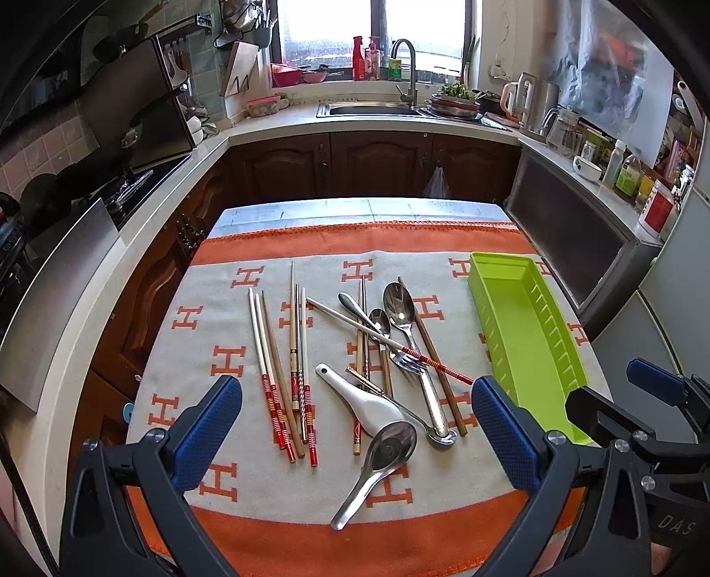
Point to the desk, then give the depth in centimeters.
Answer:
(284, 525), 18.8 centimeters

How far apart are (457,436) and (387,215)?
1.372 feet

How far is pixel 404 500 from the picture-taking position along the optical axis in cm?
20.6

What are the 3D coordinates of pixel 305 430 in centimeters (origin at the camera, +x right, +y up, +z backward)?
(-5.0, -13.2, -25.5)

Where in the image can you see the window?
(377, 40)

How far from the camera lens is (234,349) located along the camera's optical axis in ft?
1.051

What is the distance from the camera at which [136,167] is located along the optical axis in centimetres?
65.2

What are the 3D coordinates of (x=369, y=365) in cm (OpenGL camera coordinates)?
(1.9, -7.4, -30.8)

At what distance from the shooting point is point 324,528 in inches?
7.41

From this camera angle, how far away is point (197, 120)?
0.655 m

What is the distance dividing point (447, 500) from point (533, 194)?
1.002m

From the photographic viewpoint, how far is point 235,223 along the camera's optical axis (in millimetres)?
524

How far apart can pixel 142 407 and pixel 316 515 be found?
0.254 meters

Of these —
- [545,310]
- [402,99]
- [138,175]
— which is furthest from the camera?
[402,99]

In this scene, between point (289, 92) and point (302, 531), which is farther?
point (289, 92)

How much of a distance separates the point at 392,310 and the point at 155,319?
0.443 meters

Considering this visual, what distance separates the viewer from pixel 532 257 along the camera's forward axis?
0.440 meters

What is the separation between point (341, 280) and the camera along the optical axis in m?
0.400

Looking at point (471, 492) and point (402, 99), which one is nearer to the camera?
point (471, 492)
